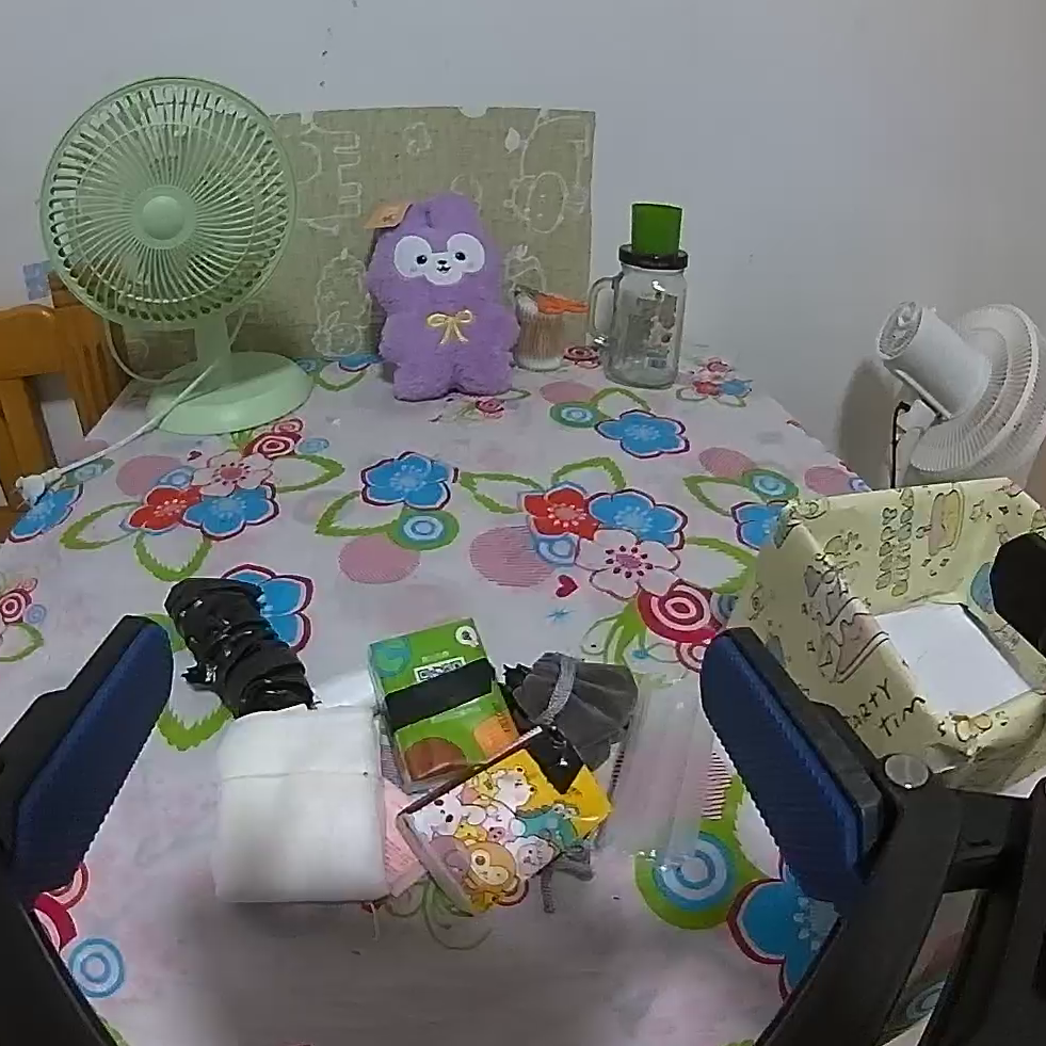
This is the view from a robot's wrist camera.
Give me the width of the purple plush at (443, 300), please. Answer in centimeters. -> 14 centimeters.
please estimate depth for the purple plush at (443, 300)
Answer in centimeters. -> 63 centimeters.
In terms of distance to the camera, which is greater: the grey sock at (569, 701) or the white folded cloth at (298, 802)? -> The grey sock.
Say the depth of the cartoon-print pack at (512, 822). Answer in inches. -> 9 inches.
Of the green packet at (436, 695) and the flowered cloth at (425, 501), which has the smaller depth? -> The green packet.
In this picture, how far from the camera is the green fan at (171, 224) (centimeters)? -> 47 centimeters.
